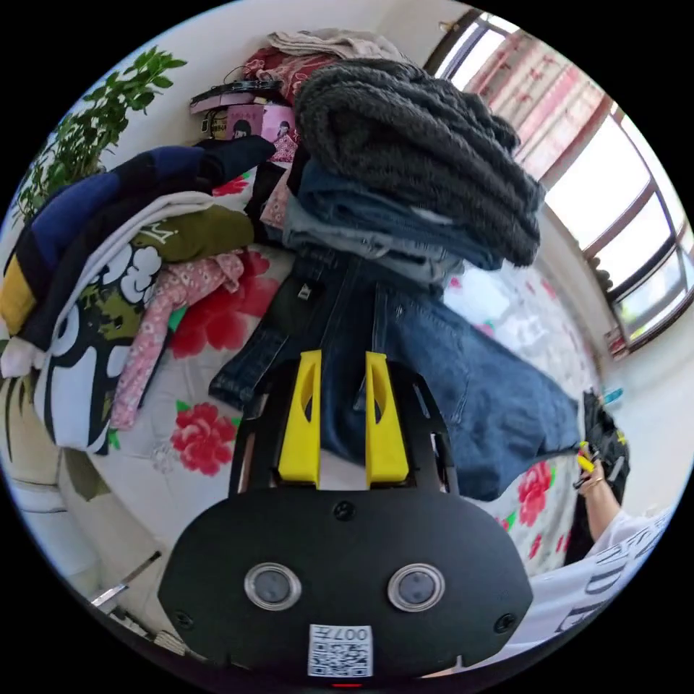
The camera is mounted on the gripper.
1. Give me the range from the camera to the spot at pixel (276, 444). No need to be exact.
7 cm
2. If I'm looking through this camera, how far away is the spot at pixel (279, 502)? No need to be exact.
5 cm
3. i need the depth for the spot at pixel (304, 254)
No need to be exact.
29 cm
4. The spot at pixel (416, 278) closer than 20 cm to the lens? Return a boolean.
false
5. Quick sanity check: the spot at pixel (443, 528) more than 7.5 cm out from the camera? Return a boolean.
false
